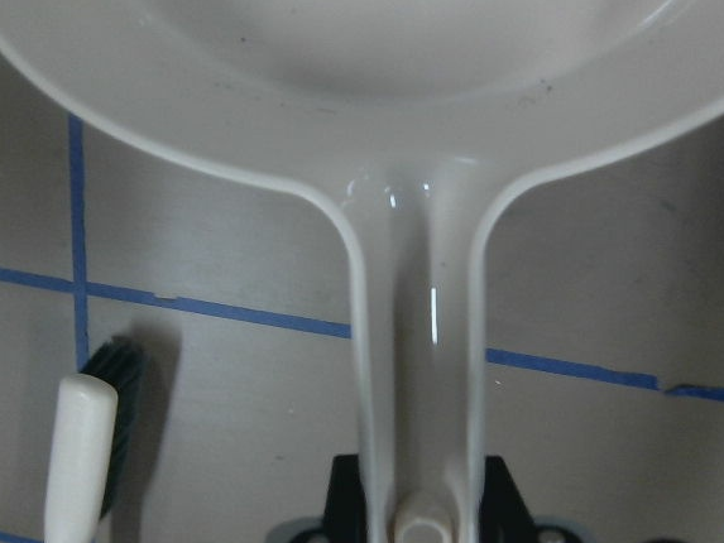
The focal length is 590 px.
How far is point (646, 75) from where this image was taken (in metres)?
0.147

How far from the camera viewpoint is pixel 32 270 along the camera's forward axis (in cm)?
41.4

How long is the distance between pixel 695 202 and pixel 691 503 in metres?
0.211

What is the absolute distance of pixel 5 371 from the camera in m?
0.441

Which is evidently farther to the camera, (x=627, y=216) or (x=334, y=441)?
(x=334, y=441)

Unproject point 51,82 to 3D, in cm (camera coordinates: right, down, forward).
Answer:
(-6.6, -4.0, 12.6)

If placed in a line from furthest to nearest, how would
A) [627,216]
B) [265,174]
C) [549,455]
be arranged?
1. [549,455]
2. [627,216]
3. [265,174]

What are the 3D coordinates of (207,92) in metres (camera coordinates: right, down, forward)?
(-0.039, -0.046, 0.152)

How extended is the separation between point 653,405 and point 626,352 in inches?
1.71

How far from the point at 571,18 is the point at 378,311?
10.0 cm

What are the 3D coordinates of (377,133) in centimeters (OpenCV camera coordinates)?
(0.4, -3.6, 15.2)

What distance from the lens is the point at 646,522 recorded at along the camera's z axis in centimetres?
40.5

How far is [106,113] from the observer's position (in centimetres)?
12.8

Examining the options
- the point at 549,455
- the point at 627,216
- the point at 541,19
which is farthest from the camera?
the point at 549,455

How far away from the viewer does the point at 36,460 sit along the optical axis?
1.512 ft

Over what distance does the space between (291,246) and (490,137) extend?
0.818ft

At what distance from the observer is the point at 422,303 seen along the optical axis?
0.137 m

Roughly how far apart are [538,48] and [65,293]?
36.9cm

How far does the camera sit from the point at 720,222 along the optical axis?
34.2 centimetres

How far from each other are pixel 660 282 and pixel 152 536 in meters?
0.421

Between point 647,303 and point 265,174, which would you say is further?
point 647,303

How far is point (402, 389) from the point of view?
5.44 inches

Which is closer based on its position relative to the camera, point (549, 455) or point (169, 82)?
point (169, 82)
